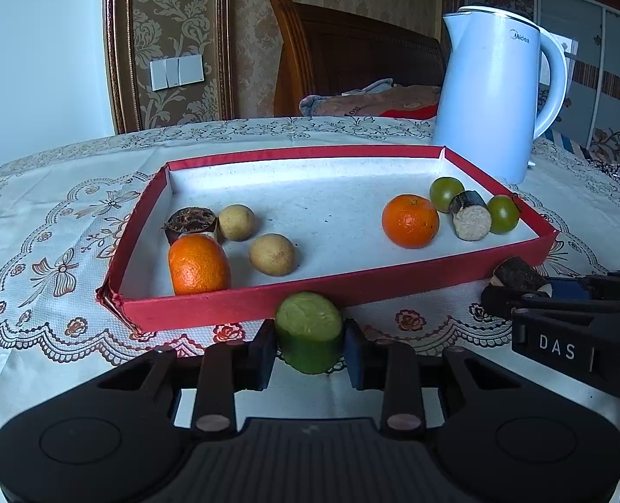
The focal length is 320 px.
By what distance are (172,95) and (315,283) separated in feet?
3.010

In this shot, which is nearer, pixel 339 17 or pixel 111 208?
pixel 111 208

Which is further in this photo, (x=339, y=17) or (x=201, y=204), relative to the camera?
(x=339, y=17)

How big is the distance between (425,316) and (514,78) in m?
0.343

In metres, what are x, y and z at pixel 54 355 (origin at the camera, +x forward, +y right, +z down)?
(0.149, -0.159, 0.065)

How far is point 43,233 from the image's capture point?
0.258 meters

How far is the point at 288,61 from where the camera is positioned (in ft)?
3.486

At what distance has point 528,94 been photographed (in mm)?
321

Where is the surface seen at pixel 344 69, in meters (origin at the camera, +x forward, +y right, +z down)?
(1.256, 0.150, -0.789)

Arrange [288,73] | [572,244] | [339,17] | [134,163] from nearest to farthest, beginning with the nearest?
1. [572,244]
2. [134,163]
3. [288,73]
4. [339,17]

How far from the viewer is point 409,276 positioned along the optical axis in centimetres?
18.8

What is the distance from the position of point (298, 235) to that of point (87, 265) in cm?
17.7

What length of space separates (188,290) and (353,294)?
0.303 ft

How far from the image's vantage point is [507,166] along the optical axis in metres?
0.368

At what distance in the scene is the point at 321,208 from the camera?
0.291 m

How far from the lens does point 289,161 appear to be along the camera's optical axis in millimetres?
328

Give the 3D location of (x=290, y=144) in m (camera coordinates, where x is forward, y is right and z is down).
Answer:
(0.439, -0.027, -0.149)

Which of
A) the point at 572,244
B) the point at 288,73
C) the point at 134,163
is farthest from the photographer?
the point at 288,73

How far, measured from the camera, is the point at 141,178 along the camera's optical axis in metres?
0.359

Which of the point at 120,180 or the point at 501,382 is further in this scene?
the point at 120,180

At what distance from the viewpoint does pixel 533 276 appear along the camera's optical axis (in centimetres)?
16.8

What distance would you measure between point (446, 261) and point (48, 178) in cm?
54.7

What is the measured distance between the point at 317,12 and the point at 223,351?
1.427 meters
